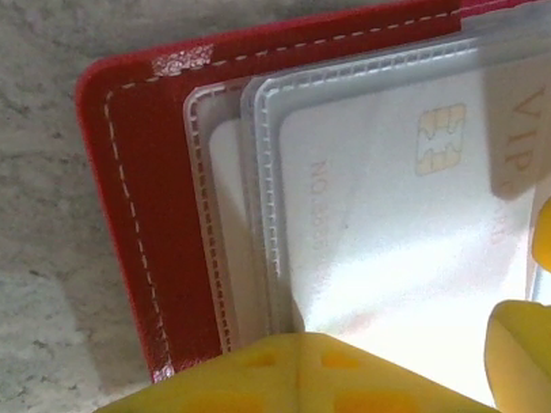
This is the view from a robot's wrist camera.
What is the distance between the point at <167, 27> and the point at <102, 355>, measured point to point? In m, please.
They're about 0.055 m apart.
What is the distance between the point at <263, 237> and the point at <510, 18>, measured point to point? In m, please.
They're about 0.055 m apart.
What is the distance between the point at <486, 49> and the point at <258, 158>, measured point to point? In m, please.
They're about 0.041 m apart.
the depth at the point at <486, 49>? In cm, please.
It's about 8.3 cm away.
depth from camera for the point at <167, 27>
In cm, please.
Close to 7.1 cm.
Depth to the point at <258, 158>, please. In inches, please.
I'd say 3.1 in.
